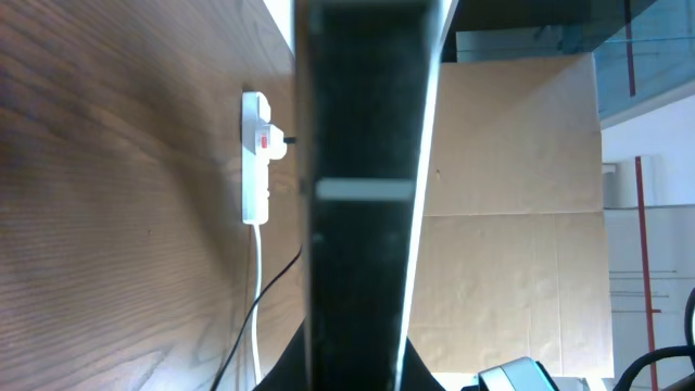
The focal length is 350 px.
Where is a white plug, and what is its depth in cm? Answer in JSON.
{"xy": [264, 147], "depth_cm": 52.3}
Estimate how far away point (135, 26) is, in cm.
30.5
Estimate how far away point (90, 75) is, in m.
0.26
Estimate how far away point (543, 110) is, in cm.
91.1
